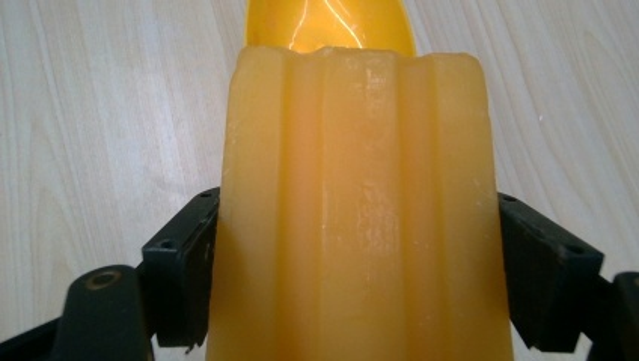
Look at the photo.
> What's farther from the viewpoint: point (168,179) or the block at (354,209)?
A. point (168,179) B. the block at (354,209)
A
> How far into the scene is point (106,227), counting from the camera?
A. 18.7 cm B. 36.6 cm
A
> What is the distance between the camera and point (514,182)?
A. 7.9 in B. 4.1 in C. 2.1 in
A
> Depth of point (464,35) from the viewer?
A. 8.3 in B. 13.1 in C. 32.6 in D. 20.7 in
A
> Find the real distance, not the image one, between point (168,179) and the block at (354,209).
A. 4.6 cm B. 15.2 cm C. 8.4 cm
B
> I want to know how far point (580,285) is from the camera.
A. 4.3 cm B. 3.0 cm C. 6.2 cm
C
